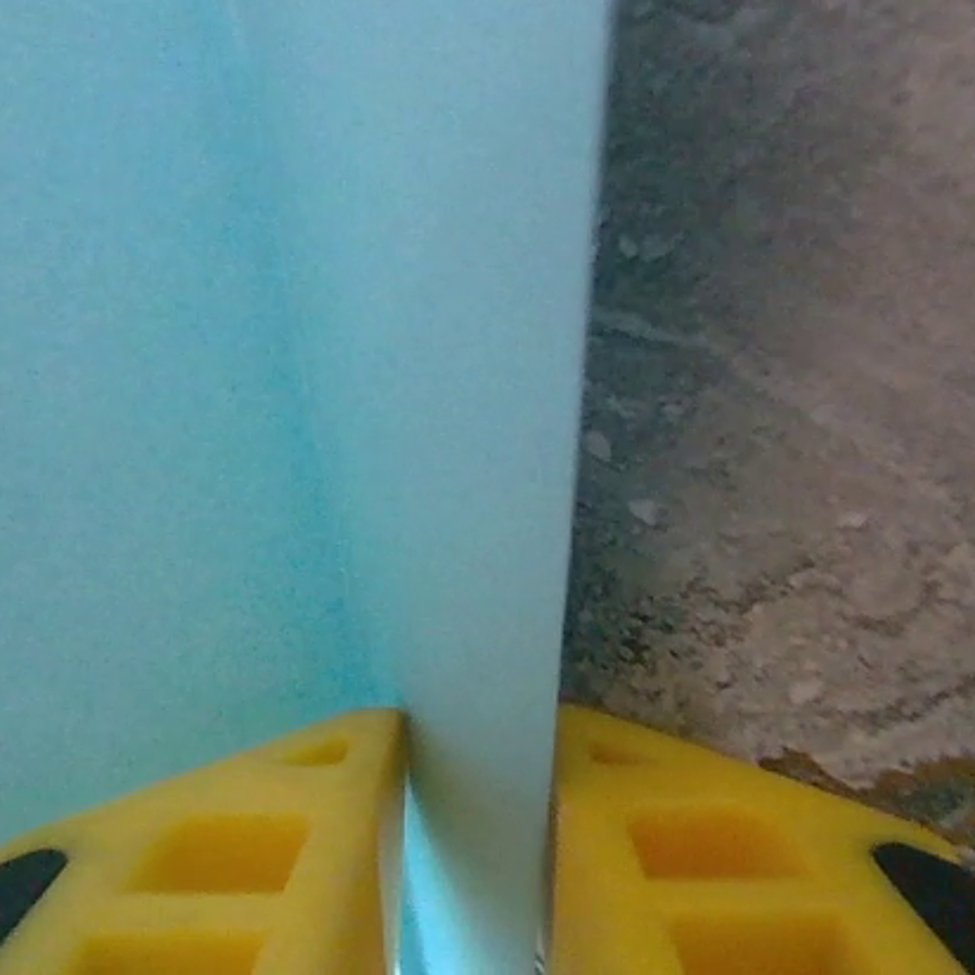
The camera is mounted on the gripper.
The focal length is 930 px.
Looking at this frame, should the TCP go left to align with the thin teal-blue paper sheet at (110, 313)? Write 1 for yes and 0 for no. 1
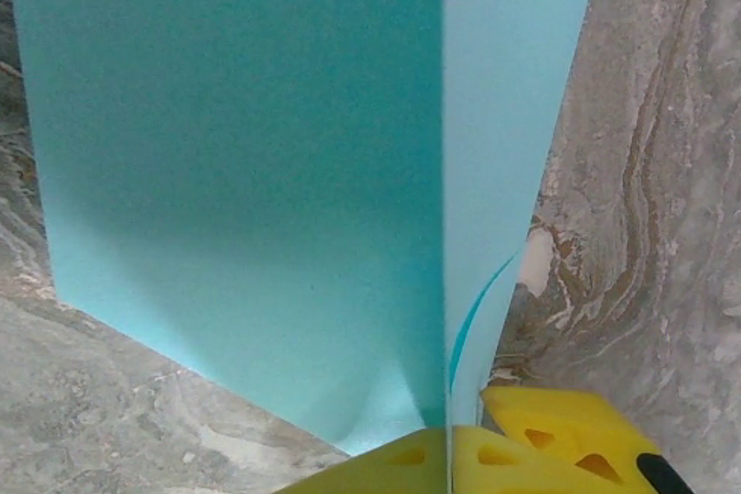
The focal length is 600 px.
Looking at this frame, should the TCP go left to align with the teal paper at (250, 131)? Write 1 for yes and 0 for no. 1
